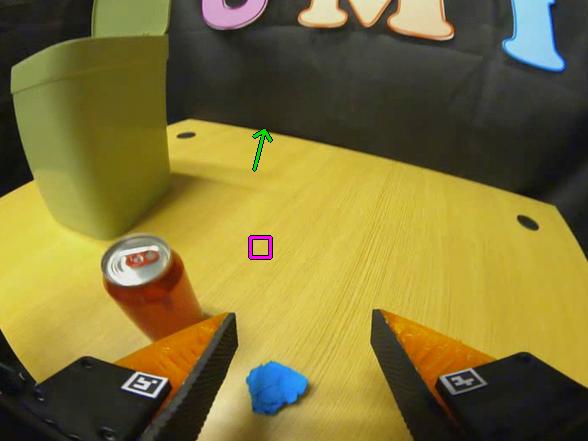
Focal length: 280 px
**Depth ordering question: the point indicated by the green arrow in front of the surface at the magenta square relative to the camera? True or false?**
false

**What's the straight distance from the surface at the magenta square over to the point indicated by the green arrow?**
0.488 m

